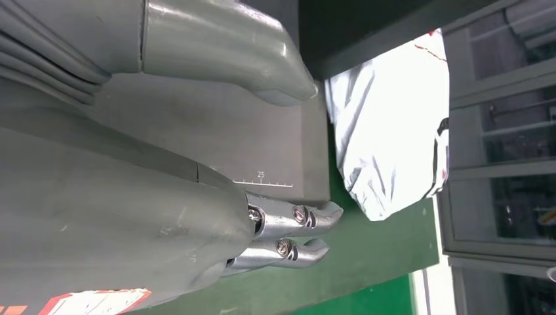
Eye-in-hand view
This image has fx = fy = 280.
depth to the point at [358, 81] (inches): 13.7
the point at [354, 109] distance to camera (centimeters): 35.6
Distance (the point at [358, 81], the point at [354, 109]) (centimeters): 3.5
